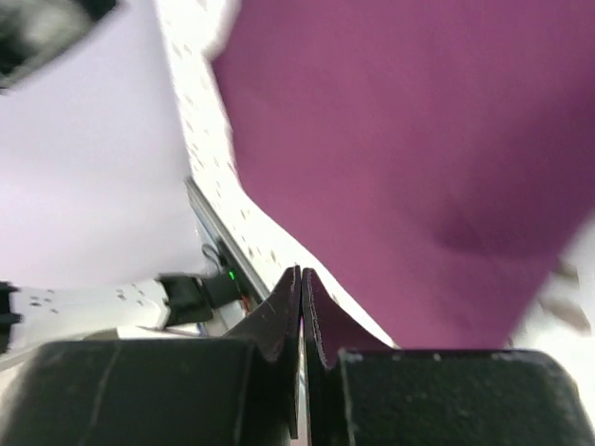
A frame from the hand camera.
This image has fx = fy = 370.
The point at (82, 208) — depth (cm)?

75 cm.

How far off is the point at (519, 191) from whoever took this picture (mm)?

150 mm.

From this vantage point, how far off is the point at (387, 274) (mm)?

256 mm.

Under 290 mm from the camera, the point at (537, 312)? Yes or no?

Yes.

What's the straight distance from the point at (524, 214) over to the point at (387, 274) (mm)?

117 mm.

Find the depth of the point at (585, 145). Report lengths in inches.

5 in.

